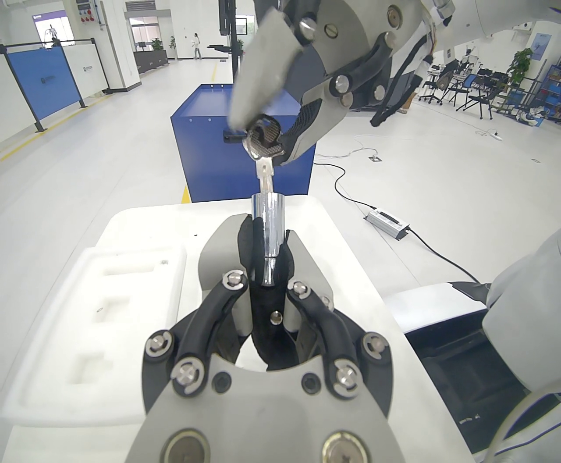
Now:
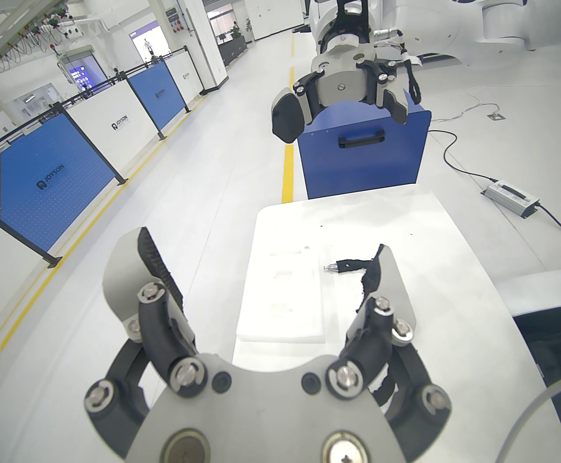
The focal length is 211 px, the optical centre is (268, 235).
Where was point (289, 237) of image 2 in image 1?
[143, 247]
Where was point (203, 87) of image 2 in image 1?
[108, 86]
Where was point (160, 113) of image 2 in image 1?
[43, 101]
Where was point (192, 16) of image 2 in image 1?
[106, 10]
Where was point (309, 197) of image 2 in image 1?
[192, 202]
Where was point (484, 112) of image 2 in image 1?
[366, 154]
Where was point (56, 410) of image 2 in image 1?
out of view
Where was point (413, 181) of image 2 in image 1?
[305, 193]
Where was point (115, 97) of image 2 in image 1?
out of view
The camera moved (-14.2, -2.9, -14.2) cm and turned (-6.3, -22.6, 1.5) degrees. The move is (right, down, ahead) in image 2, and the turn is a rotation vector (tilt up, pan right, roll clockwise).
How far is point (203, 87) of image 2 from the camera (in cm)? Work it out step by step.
In image 1: (108, 86)
Lens distortion: too large to triangulate
Depth: about 565.0 cm
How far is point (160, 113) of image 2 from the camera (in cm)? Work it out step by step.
In image 1: (43, 101)
Lens distortion: too large to triangulate
Depth: about 404.4 cm
